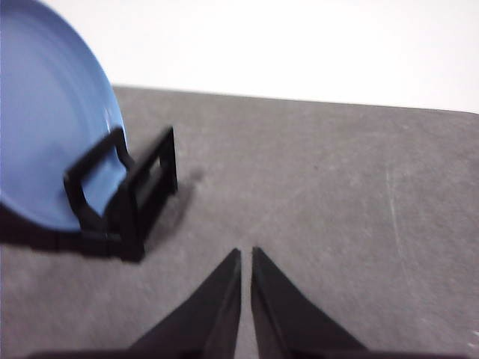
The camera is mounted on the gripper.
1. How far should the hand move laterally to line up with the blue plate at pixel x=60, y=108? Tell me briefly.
17.9 centimeters to the left, more or less.
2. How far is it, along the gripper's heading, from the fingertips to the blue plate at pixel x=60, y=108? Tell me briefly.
22.8 centimeters ahead.
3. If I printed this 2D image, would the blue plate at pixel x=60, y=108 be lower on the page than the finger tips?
No.
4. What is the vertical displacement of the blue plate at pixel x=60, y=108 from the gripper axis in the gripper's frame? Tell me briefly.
1.7 centimeters up.
